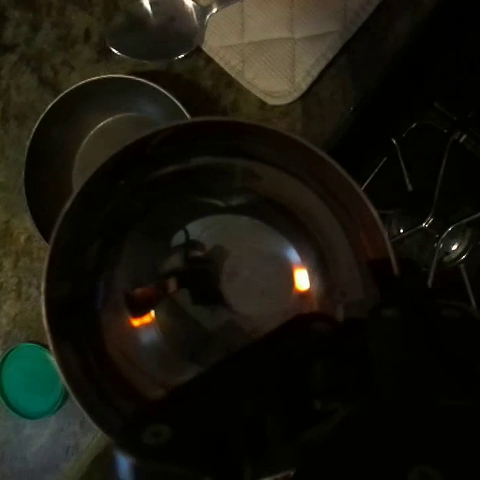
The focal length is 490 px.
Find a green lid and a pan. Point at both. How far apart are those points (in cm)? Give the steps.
Green lid: at (31, 389), depth ≈ 54.2 cm
Pan: at (113, 107), depth ≈ 53.1 cm
Gap in the image plane ≈ 32.3 cm
Depth gap = 54.2 - 53.1 = 1.1 cm
Straight-line distance = sqrt(gap in the image plane^2 + depth gap^2) = sqrt(32.3^2 + 1.1^2) = 32.3 cm
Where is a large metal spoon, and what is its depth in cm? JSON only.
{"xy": [155, 32], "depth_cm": 49.4}
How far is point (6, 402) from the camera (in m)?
0.545
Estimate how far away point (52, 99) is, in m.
0.544
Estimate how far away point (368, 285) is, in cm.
15.7
